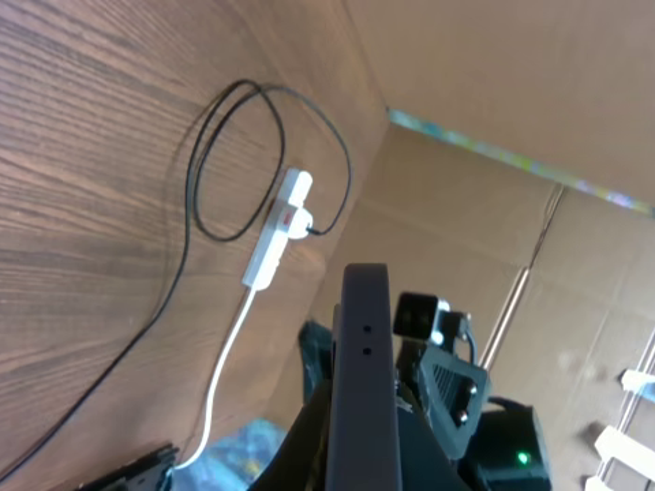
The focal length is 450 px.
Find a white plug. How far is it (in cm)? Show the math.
Location: (288, 224)
Edges: (259, 290), (309, 174)
Size in pixels = √((309 − 259)² + (290 − 174)²) = 126 px
Real size ≈ 20.8 cm
Depth = focal length × real size / size in pixels = 450 × 20.8 / 126 = 74.3 cm
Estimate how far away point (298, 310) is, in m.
1.021
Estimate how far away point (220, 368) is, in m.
0.759
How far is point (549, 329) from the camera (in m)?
0.987
